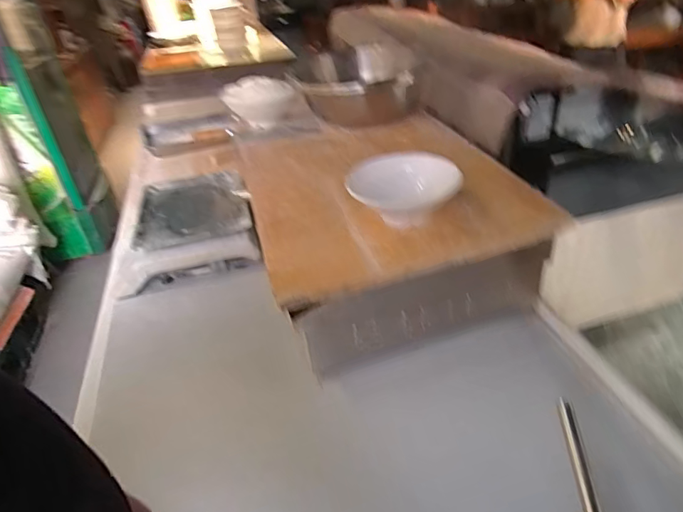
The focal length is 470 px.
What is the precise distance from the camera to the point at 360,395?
0.856 metres

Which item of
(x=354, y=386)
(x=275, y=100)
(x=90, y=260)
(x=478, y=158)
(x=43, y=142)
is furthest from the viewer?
(x=90, y=260)

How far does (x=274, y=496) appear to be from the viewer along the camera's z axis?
72.7 centimetres

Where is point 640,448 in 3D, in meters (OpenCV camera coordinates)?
(0.445, 0.286, 0.674)

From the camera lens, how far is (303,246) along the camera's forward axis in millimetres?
836

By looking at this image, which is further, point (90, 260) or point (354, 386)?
point (90, 260)

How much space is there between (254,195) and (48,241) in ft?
5.547

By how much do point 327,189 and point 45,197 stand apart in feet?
6.099

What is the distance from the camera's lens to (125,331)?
1007mm

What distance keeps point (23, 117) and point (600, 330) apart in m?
2.644

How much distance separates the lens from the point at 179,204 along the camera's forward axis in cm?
121.1

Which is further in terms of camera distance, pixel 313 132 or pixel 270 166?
pixel 313 132

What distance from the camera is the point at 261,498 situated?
72.6 centimetres

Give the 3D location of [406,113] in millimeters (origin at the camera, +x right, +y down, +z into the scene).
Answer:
(179, -391, 1267)

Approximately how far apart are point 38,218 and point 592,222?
94.83 inches

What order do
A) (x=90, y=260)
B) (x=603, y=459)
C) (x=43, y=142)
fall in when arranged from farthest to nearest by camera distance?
(x=90, y=260), (x=43, y=142), (x=603, y=459)

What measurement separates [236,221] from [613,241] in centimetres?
136.9

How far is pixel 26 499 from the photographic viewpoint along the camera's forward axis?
27.1cm

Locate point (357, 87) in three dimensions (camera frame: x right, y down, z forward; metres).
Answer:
(0.042, -0.424, 1.171)

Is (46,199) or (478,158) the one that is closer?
(478,158)

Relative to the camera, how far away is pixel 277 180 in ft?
3.463

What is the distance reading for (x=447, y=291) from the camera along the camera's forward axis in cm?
81.8

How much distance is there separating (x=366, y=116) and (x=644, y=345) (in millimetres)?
1476
